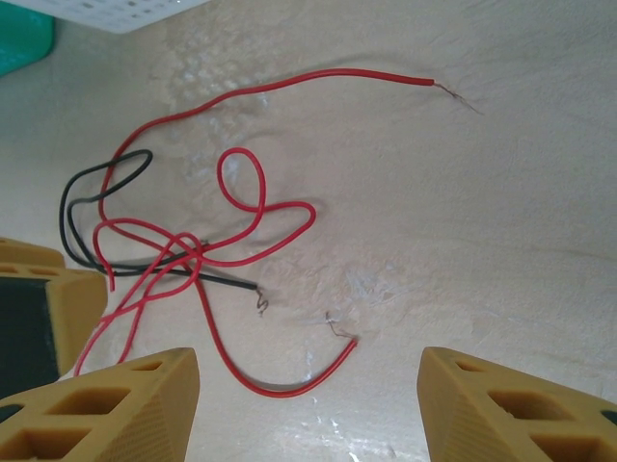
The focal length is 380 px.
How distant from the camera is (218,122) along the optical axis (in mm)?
237

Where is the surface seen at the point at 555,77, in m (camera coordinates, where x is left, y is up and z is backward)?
(-0.110, 0.067, -0.165)

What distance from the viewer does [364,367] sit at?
188 millimetres

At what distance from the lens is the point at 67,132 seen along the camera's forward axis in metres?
0.295

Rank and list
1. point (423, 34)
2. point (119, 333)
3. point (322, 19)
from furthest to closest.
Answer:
1. point (119, 333)
2. point (322, 19)
3. point (423, 34)

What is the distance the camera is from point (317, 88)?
0.693 ft

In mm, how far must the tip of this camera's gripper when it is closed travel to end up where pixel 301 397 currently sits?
120

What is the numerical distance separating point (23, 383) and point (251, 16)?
0.221m

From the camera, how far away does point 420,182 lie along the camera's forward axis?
0.185m

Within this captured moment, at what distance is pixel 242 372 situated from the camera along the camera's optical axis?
0.216 m

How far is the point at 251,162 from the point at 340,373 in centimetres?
12.8

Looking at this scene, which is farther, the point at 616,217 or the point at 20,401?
the point at 616,217

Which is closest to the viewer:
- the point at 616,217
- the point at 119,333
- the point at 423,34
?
the point at 616,217

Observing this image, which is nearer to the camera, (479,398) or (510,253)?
(479,398)

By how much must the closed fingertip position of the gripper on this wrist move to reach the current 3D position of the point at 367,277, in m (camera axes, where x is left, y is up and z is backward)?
(-0.030, 0.009, -0.098)

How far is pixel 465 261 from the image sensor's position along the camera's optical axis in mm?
174

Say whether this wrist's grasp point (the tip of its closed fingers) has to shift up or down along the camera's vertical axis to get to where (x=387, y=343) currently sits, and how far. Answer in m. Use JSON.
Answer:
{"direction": "down", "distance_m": 0.022}

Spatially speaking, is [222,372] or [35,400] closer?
[35,400]

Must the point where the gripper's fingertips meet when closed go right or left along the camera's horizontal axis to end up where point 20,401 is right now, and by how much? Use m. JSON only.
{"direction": "left", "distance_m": 0.051}

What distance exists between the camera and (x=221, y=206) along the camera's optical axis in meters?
0.231

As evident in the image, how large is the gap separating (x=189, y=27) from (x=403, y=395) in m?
0.259

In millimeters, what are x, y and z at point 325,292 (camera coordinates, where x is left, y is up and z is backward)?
(-10, -33, -200)

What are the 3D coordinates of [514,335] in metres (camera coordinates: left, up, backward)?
(-0.090, -0.046, -0.164)

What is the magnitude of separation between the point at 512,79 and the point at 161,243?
0.218m

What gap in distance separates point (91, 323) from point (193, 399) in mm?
76

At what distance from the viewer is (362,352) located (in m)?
0.190

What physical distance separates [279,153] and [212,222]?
0.059 meters
